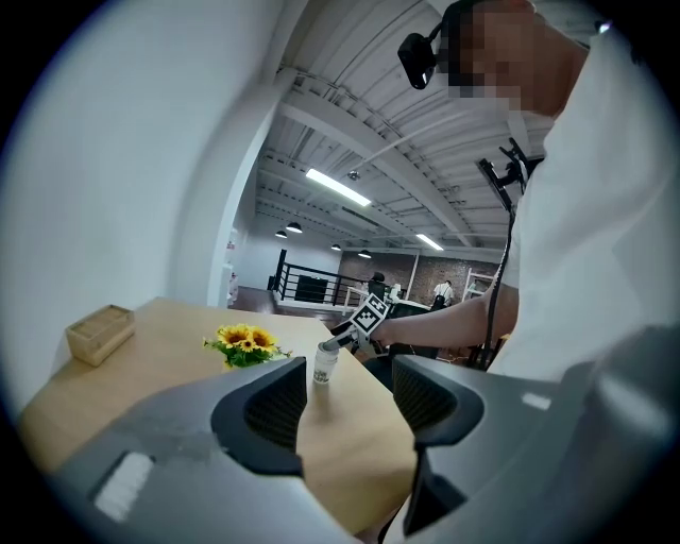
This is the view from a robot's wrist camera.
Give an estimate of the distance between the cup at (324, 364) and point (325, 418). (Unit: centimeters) About 15 centimeters.
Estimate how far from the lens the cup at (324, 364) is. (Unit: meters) About 0.45 meters.
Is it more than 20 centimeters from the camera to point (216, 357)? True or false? True
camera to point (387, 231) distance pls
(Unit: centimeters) Maybe 497 centimeters.
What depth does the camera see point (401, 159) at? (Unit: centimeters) 193 centimeters or so.
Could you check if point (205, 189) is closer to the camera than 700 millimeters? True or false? False
